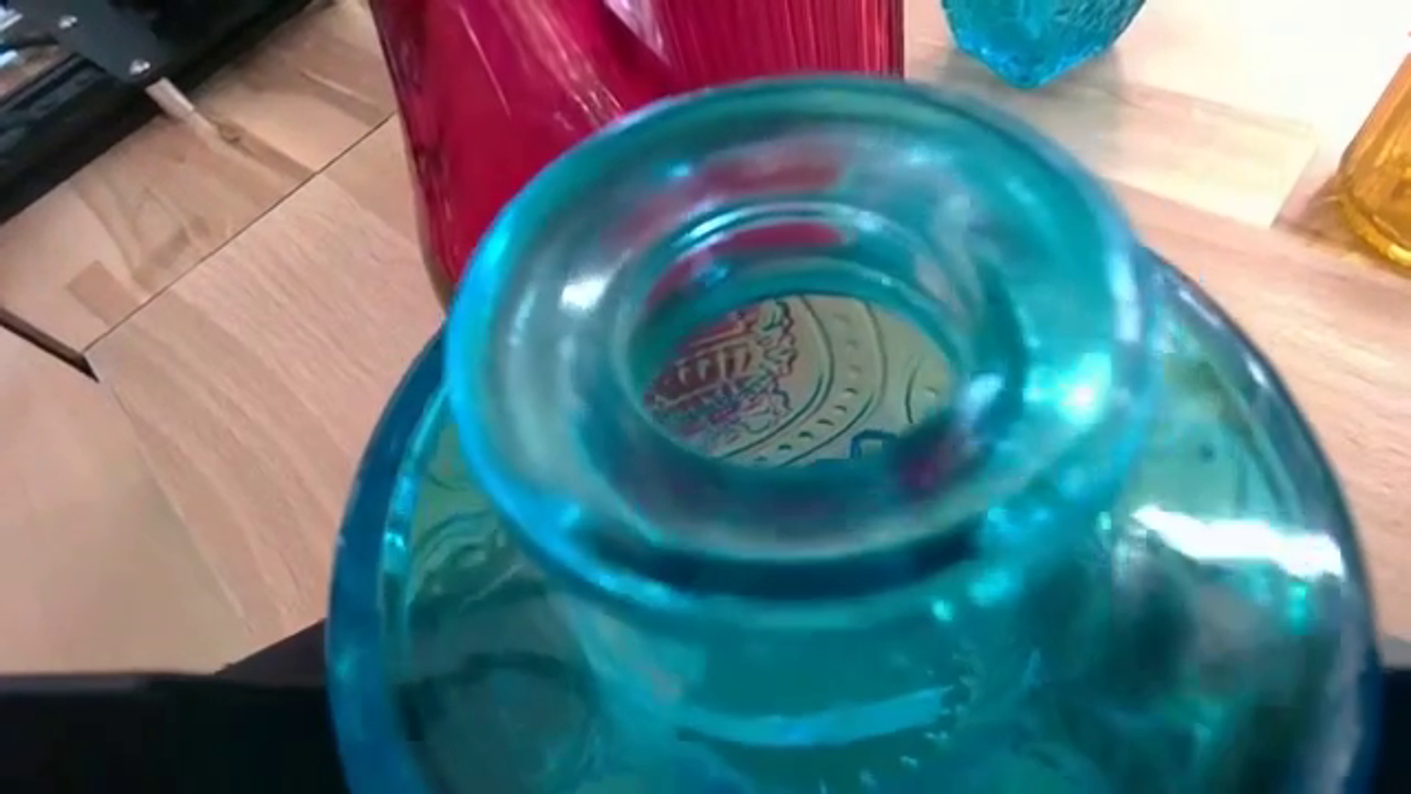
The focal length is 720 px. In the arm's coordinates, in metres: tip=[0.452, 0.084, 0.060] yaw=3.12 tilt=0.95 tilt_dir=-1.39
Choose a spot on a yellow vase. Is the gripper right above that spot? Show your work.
Yellow vase: pixel (1374, 175)
Spot straight below the gripper: (844, 631)
Error right in the picture ≈ 0.145 m
Error up in the picture ≈ 0.103 m
Picture right, in the arm's axes = (cos(yaw), sin(yaw)) = (cos(3.12), sin(3.12)) = (-1.000, 0.022)
Picture up, in the arm's axes = (-sin(yaw), cos(yaw)) = (-0.022, -1.000)
Move = error right × picture right + error up × picture up = 0.145 × (-1.000, 0.022) + 0.103 × (-0.022, -1.000) = (-0.147, -0.100) m
New position = tip + move = (0.452, 0.084) + (-0.147, -0.100) = (0.305, -0.016) m
Length of the move = √((-0.147)² + (-0.100)²) = 0.178 m
Lined up (within 0.02 m)? 0.178 ≥ 0.02, so no
